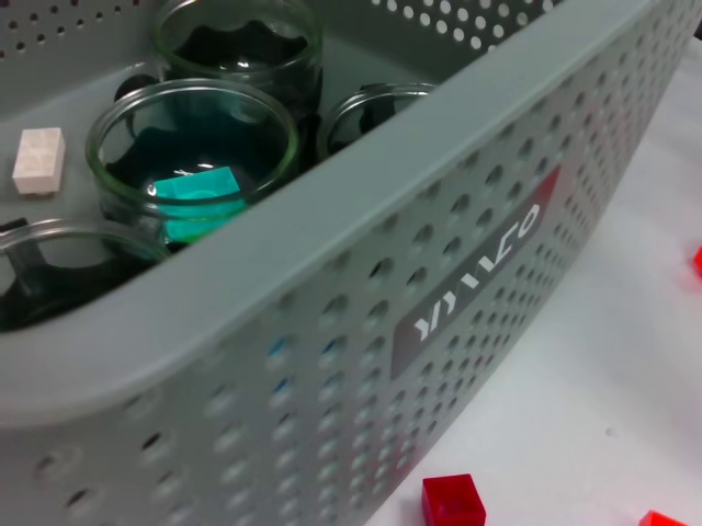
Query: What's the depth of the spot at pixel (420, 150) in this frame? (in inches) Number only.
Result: 3.1
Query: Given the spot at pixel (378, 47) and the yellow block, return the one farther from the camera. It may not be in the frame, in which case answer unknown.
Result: unknown
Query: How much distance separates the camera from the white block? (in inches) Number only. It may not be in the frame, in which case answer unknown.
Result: 11.2
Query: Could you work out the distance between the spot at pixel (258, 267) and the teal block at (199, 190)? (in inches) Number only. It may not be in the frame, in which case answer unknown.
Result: 8.3
